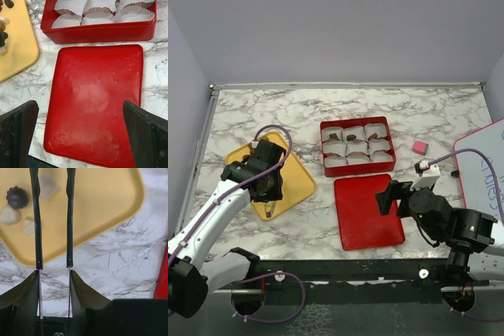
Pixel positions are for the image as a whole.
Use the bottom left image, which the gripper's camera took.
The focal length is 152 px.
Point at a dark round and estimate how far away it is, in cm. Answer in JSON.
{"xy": [16, 197], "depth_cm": 20.1}
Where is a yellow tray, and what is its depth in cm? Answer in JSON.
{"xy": [108, 199], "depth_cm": 22.6}
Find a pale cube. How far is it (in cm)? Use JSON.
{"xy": [48, 185], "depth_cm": 20.3}
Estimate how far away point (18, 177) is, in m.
0.21
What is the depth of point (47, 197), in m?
0.21
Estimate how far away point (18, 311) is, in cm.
6.5
